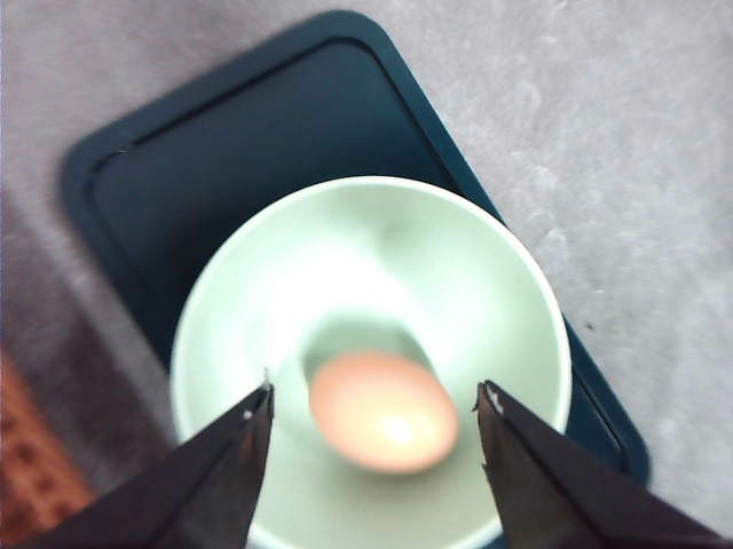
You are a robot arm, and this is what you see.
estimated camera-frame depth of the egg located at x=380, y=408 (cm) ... 21
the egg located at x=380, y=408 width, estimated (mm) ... 59
